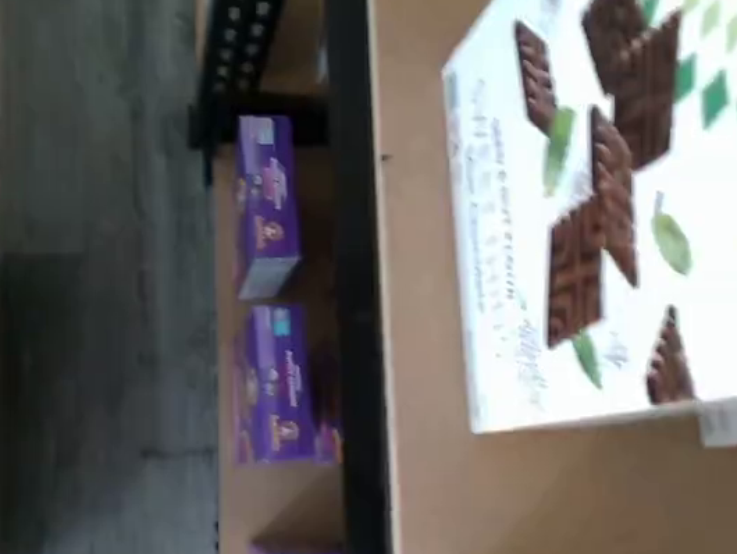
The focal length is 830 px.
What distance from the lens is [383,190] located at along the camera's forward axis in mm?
316

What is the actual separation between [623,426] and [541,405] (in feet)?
0.280

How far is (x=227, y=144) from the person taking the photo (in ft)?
3.310

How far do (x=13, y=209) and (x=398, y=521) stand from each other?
0.837 metres

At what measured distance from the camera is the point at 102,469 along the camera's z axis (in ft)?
3.094

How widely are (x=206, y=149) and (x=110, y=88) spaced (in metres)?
0.145

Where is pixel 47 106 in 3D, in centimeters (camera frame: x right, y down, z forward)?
(-38.9, -20.6, 103.1)

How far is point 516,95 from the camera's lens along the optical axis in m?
0.263

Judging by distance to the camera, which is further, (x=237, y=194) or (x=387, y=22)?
(x=237, y=194)

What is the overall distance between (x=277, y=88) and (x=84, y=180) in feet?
0.849

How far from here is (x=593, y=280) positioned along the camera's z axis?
216 millimetres

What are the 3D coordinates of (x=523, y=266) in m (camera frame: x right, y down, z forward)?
(0.047, -0.003, 0.256)

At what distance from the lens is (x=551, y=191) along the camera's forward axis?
0.783 feet

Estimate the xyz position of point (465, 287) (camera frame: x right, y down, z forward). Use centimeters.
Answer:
(3.5, 0.4, 30.7)

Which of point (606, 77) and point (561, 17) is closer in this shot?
point (606, 77)

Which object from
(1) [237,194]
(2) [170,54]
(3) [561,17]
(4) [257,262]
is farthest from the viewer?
(2) [170,54]

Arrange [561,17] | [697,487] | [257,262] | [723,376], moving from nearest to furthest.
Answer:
[723,376] → [561,17] → [697,487] → [257,262]

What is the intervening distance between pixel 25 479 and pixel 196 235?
0.340 metres

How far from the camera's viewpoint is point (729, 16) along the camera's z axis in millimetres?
168

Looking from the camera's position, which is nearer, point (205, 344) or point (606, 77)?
point (606, 77)

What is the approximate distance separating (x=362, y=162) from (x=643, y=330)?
166mm

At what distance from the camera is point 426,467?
0.294 meters

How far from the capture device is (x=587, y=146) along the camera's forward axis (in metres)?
0.220
